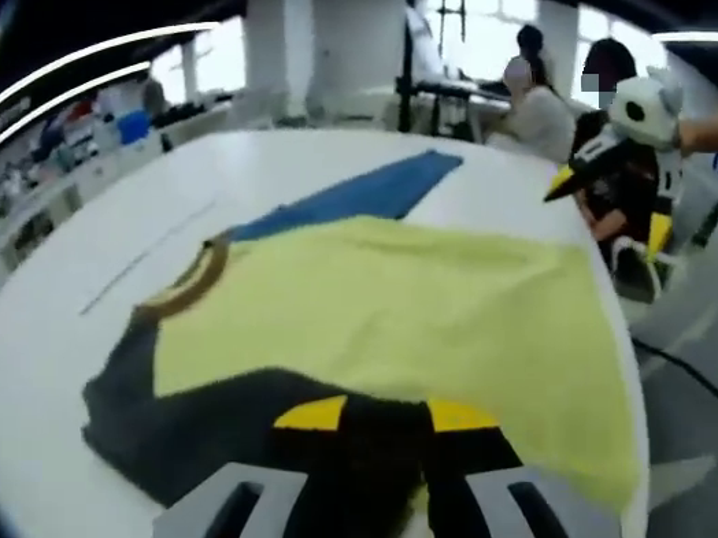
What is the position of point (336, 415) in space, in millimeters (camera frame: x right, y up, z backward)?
(-9, -51, -93)

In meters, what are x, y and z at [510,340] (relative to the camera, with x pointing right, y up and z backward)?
(0.113, -0.053, -0.193)

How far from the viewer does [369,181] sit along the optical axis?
427mm

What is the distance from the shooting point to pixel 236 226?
333 millimetres

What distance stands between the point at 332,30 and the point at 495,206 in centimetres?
474.8

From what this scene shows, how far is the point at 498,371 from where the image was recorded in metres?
0.17

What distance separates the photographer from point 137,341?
0.20 metres

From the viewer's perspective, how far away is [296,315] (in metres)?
0.22

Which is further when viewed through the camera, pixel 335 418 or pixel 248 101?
pixel 248 101

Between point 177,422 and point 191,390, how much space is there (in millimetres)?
27

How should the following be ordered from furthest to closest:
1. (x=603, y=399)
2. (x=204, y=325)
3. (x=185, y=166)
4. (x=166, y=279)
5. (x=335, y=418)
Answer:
1. (x=185, y=166)
2. (x=166, y=279)
3. (x=204, y=325)
4. (x=603, y=399)
5. (x=335, y=418)

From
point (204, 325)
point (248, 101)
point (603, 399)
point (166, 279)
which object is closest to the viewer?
point (603, 399)

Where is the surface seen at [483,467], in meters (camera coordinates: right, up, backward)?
(0.031, -0.052, -0.058)

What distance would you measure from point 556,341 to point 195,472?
0.27m

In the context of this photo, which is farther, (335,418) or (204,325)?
(204,325)

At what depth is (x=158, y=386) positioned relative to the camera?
6.66 inches

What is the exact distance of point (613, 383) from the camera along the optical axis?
0.15 metres

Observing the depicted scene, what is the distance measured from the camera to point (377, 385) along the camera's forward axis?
174 mm

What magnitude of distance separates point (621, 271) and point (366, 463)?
2.993ft

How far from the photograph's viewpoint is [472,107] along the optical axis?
1730 millimetres

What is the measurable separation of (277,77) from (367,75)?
1355mm

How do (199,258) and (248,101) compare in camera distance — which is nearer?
(199,258)

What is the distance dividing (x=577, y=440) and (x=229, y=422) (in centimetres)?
22.3
